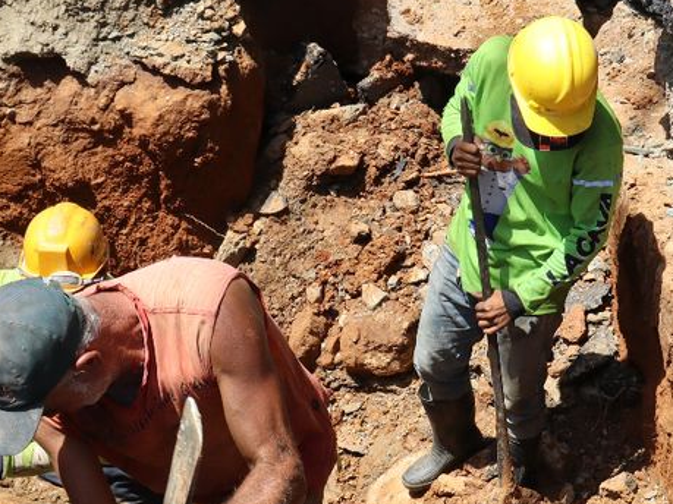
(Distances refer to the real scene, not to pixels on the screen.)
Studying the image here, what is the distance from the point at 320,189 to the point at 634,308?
6.16ft

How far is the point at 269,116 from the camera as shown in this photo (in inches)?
271

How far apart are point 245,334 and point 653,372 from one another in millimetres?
2542

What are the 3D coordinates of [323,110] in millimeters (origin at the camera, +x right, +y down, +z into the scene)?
(-61, -735, 6878)

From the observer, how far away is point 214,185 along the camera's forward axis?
658 centimetres

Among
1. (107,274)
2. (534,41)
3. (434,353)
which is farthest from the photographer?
(107,274)

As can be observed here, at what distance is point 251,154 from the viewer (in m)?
6.72

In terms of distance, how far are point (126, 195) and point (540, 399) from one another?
94.1 inches

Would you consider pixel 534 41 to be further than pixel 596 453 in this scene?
No

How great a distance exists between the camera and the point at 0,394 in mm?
3112

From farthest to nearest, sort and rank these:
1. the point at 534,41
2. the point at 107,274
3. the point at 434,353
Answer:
the point at 107,274
the point at 434,353
the point at 534,41

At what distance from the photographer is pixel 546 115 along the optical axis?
443 centimetres

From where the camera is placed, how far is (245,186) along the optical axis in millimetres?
6736

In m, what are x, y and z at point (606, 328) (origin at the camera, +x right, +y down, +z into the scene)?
(1.24, 0.35, 5.91)

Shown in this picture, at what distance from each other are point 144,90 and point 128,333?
3115mm

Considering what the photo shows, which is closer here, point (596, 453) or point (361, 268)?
point (596, 453)

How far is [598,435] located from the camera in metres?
5.61

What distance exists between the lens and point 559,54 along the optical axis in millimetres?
4311

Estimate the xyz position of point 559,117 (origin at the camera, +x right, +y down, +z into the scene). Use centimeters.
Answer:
(76, -46, 442)

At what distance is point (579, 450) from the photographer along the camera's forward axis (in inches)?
219

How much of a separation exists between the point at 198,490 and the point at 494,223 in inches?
63.5

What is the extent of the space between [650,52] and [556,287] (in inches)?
67.6
